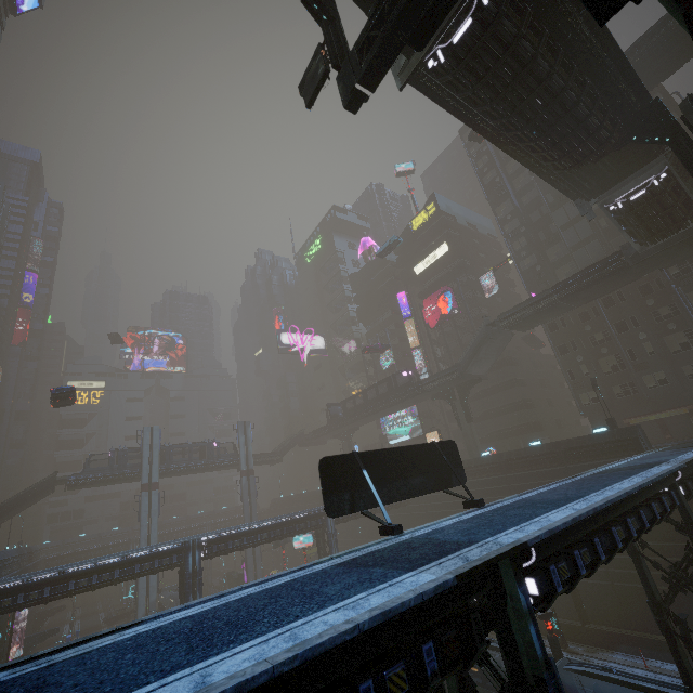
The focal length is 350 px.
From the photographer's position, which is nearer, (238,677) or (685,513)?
(238,677)

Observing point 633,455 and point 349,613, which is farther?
point 633,455

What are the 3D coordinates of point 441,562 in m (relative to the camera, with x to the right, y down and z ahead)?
(1.92, 4.37, 7.00)

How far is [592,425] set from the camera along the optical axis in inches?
1524

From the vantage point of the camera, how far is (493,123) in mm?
16625

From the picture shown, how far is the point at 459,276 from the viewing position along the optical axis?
55469mm

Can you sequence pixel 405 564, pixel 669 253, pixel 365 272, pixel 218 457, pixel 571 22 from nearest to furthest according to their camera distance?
pixel 405 564, pixel 571 22, pixel 669 253, pixel 218 457, pixel 365 272

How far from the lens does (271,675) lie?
3969 millimetres

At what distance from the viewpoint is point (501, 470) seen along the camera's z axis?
1401 inches

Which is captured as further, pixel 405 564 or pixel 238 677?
pixel 405 564

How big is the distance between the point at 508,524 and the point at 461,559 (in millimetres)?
3292

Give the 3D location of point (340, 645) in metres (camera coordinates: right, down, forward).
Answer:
(-0.09, 4.34, 5.02)

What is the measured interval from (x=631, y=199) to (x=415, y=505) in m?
38.0

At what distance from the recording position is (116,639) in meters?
6.18

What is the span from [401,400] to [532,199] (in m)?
32.1

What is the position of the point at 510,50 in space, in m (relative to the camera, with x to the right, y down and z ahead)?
(6.24, -11.26, 13.17)

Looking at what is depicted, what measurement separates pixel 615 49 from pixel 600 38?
124cm

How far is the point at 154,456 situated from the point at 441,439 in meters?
40.9

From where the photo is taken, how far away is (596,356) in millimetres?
38906

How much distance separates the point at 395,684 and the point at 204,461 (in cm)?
5646

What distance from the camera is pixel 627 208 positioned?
23578mm

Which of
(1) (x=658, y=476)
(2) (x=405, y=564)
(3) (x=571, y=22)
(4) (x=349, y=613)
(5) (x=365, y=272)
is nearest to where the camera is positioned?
(4) (x=349, y=613)

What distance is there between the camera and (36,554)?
5184 cm
